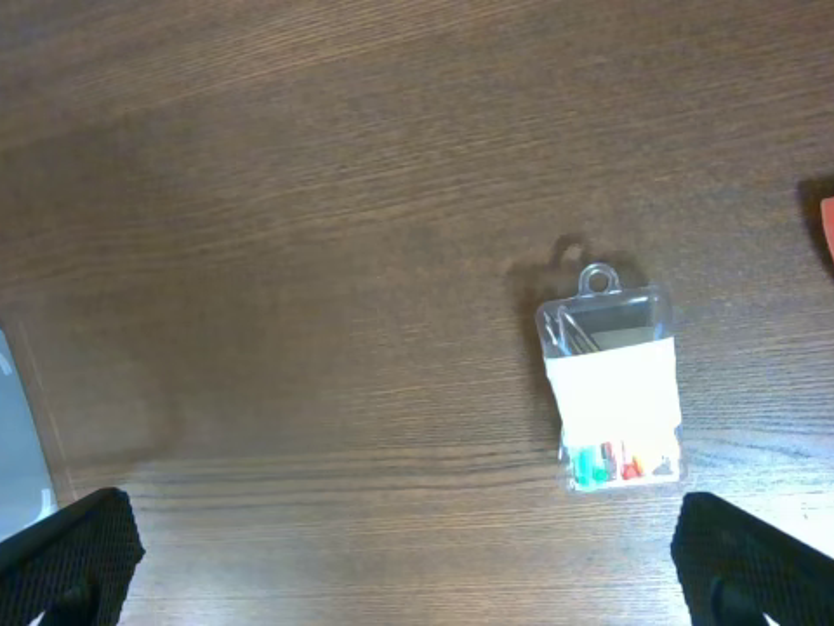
1. Let me know whether the case exceeds 28mm in width.
yes
2. How much does the case measure along its longest side in millimeters? Just the number.
125
3. Could you estimate how far the case is from the camera in millimeters? Just the number.
298
